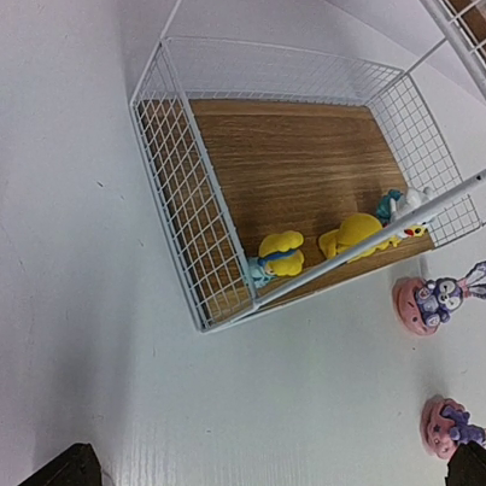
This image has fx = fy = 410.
Question: Drag the bunny seen at <440, 296> horizontally toward the nearest side edge of the frame. Which of its sides is at the front, left or right?
Answer: Right.

Question: If someone looks at a mirrored copy of this photo, which side, right or left, should they search for the pink hatted toy seen at <446, 428>?
Answer: Left.

